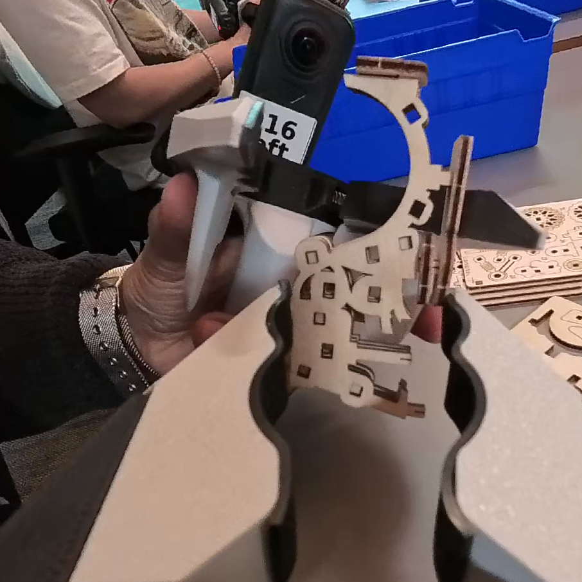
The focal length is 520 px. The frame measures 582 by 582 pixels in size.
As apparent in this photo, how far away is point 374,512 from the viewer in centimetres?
21.4

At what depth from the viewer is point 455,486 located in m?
0.071

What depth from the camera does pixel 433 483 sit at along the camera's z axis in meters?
0.217

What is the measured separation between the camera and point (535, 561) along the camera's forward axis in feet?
0.192

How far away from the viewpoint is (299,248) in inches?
5.40

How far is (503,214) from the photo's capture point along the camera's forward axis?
0.478 ft

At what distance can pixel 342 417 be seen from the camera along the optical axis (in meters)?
0.265

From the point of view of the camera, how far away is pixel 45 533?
7.2 centimetres

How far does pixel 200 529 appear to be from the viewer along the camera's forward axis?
0.070 m

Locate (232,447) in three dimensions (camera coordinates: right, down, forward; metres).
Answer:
(-0.008, 0.025, 0.082)

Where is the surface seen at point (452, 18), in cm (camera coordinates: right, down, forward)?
(18.5, -29.7, 57.8)
